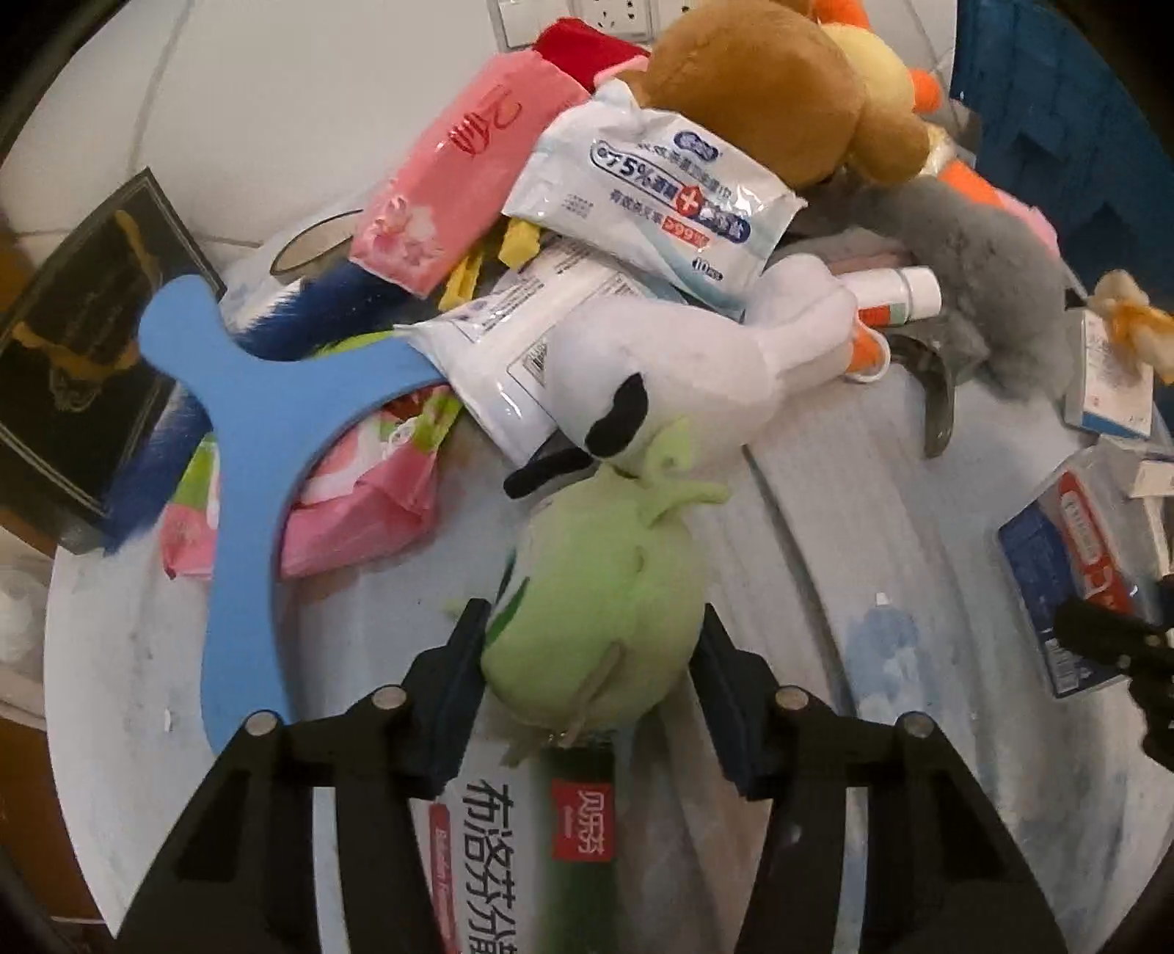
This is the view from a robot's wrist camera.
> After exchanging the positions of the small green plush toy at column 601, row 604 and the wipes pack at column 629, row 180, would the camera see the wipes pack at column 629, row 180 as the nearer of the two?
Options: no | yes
yes
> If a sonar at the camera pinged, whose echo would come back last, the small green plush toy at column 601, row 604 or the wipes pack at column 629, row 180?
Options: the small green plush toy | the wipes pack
the wipes pack
